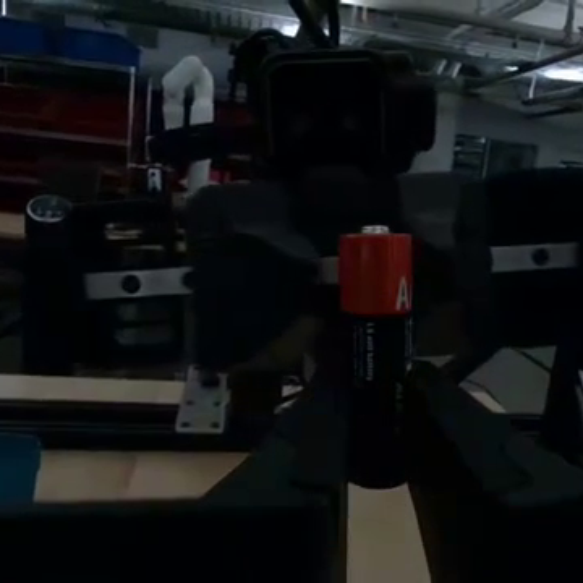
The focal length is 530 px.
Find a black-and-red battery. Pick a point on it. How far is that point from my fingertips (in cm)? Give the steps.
Where the fingertips would meet: pixel (379, 388), depth ≈ 11.0 cm
Black-and-red battery: pixel (376, 251), depth ≈ 10.1 cm
Ahead = object depth − fingertip depth = 10.1 − 11.0 = -0.9 cm
Right of the fingertips ≈ -0.1 cm
Down from the fingertips ≈ -2.8 cm
Straight-line distance = √(ahead² + right² + down²) = √((-0.9)² + (-0.1)² + (-2.8)²) = 2.9 cm
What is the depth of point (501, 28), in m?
4.844
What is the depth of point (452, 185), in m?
0.183
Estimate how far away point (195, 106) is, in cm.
255.5
